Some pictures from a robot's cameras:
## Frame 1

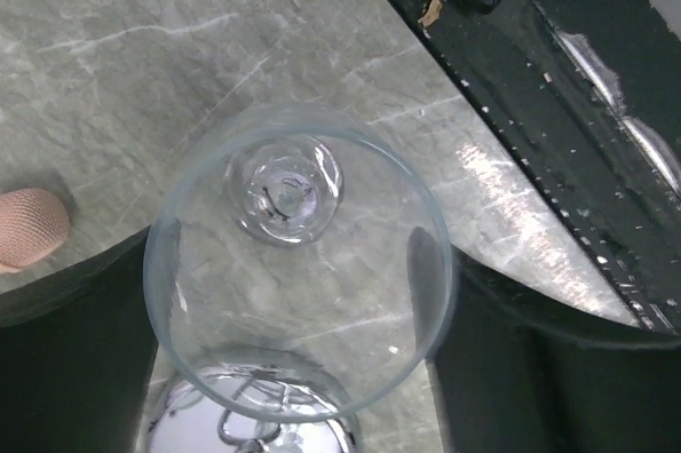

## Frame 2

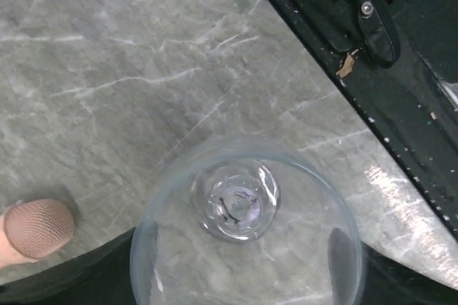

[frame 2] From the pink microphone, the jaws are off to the right as seen in the photo.
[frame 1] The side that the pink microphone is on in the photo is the left.
